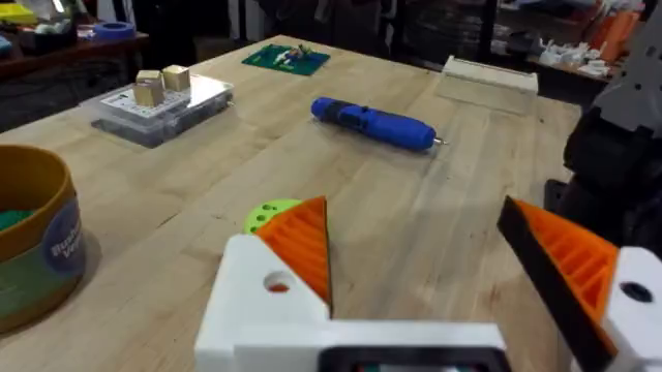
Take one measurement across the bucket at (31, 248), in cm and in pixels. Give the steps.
Physical size ≈ 13.7 cm
Opposite edges: (43, 150), (43, 315)
Size in the image = 315 - 150 = 165 px
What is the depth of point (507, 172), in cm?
55.6
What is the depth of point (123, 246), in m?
0.372
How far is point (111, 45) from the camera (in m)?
1.237
